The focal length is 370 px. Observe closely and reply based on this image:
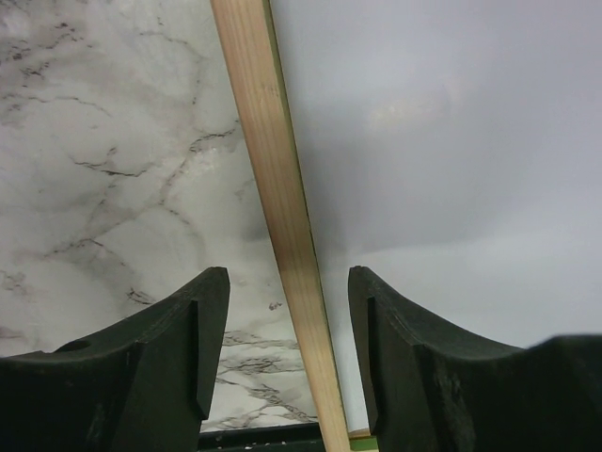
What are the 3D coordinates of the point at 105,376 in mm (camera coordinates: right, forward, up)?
(-32, 60, -24)

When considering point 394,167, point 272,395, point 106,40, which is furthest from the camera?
point 272,395

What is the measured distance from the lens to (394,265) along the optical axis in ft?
0.587

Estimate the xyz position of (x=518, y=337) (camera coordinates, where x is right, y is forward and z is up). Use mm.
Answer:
(121, 205, -61)

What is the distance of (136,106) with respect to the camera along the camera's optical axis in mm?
140

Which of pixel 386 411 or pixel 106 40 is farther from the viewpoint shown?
pixel 106 40

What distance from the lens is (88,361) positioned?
5.9 centimetres

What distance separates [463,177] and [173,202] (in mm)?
125

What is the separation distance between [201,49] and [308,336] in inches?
5.06

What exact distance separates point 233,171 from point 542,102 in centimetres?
12.4

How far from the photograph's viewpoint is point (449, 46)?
0.130 m

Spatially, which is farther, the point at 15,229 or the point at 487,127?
the point at 15,229

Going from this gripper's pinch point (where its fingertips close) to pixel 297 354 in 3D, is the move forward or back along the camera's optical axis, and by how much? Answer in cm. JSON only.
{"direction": "forward", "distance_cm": 6.2}

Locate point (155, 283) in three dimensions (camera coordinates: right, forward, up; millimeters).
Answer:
(-74, 184, -28)

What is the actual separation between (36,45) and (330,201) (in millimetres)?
123

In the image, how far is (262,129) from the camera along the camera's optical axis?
4.95 inches

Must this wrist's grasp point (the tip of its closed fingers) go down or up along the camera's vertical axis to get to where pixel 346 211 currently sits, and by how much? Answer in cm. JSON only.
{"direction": "up", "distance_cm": 2.7}

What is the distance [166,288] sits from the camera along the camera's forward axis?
0.185m

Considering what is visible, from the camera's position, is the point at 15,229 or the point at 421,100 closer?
the point at 421,100

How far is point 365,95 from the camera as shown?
0.455 feet

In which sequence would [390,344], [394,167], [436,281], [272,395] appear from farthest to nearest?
[272,395], [436,281], [394,167], [390,344]

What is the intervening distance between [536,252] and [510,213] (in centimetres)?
2.9

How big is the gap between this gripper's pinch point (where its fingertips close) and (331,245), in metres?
0.032

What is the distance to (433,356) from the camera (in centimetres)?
6.1

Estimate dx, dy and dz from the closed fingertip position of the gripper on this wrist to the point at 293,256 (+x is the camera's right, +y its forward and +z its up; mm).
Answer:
(2, 2, 8)

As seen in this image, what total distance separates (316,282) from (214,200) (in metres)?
0.056

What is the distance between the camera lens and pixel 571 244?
174 mm
